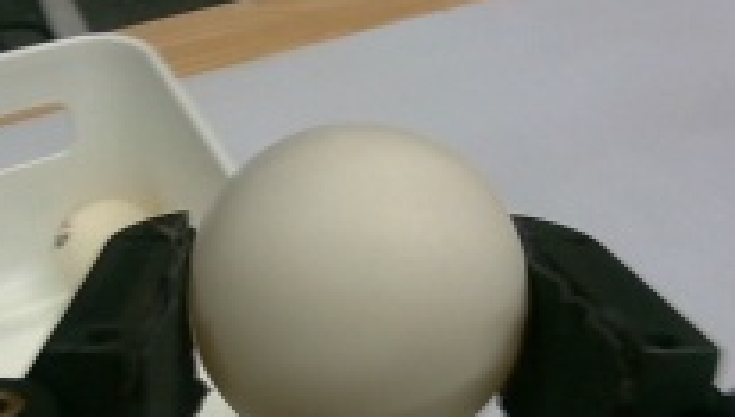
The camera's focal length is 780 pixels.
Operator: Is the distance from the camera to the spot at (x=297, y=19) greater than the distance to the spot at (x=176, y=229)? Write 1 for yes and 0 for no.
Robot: 1
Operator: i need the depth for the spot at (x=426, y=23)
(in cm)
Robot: 46.4 cm
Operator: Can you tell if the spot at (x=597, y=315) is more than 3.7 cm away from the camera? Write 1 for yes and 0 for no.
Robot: 1
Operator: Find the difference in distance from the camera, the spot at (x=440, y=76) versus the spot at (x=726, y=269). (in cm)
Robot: 8.8 cm
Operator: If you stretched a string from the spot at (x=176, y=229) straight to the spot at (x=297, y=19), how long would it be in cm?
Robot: 41.4 cm
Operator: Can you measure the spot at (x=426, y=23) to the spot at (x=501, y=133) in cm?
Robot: 10.7 cm
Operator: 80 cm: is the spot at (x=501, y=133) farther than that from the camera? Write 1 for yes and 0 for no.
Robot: 0
